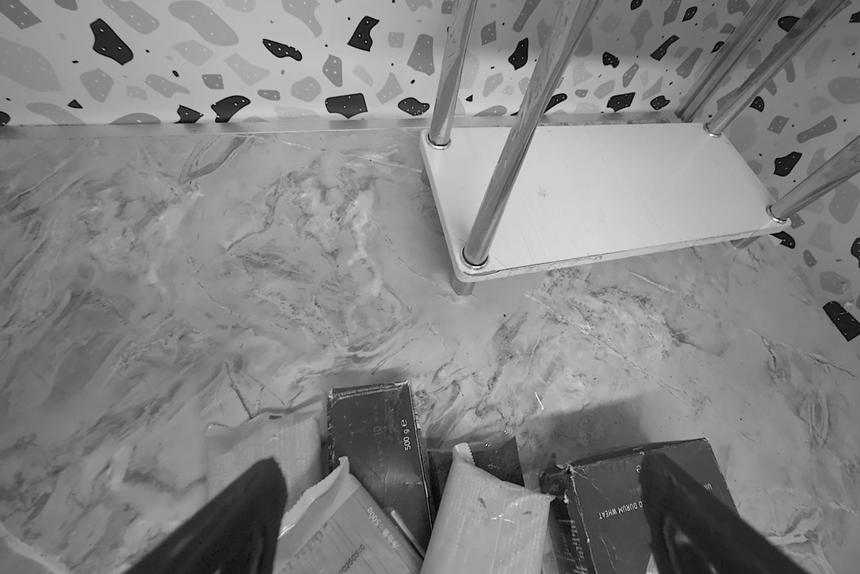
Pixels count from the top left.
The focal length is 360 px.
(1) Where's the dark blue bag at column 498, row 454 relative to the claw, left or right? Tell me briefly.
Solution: My answer: right.
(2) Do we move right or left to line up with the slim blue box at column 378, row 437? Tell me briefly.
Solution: My answer: left.
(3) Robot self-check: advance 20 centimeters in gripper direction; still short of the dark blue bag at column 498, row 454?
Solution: No
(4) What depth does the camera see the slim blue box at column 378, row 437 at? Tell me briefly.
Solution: Approximately 30.1 centimeters.
